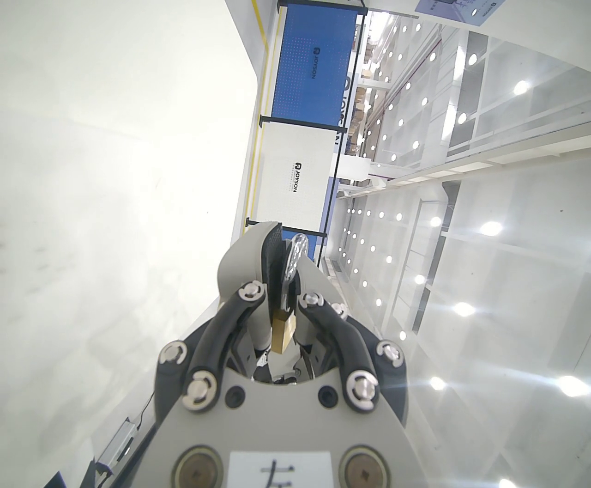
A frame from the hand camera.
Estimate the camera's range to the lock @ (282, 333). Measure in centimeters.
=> 11.5 centimeters
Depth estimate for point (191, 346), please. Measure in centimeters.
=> 7.8 centimeters
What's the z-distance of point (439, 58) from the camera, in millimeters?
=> 4653 millimeters
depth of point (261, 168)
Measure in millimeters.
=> 2869 millimeters
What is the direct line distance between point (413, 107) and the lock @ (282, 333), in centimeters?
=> 706.2 centimeters
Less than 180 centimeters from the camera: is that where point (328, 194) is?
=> no
